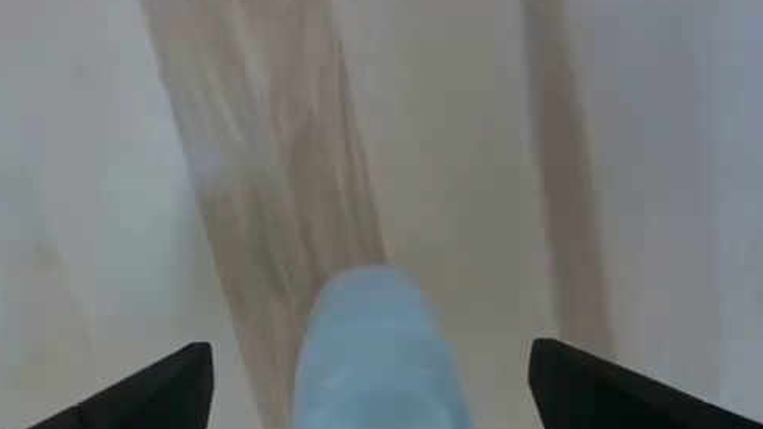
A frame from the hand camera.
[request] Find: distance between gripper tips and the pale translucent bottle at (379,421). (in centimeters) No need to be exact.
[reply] Approx. 3 cm
